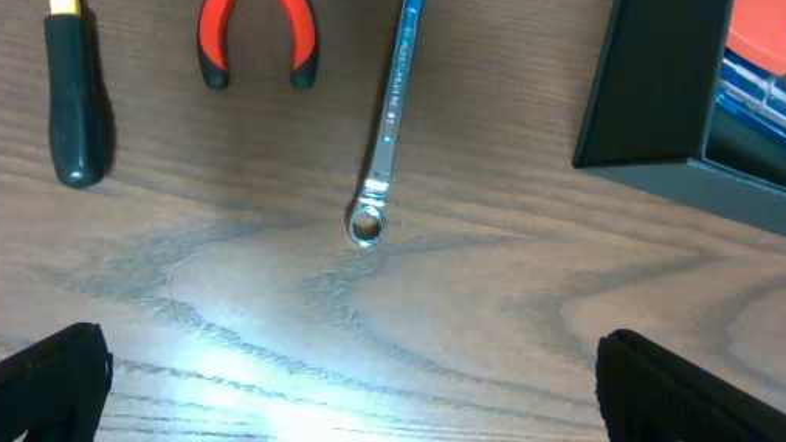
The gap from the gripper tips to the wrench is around 0.15m.
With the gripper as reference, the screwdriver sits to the left.
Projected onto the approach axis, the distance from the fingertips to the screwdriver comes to 0.13m.
